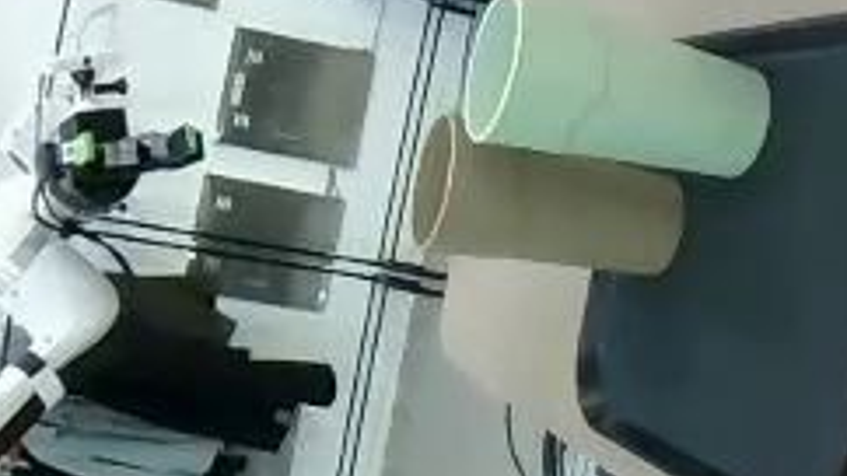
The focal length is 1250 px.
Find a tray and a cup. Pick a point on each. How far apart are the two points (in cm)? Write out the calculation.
Tray: pixel (729, 365), depth: about 70.5 cm
Cup: pixel (568, 78), depth: about 64.5 cm
Difference across the image: about 17.8 cm
Depth difference = 70.5 - 64.5 = 6.0 cm
Distance = sqrt(difference across the image^2 + depth difference^2) = sqrt(17.8^2 + 6.0^2) = 18.8 cm
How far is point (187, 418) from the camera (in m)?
4.265
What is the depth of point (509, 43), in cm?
70.0
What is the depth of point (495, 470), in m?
3.679
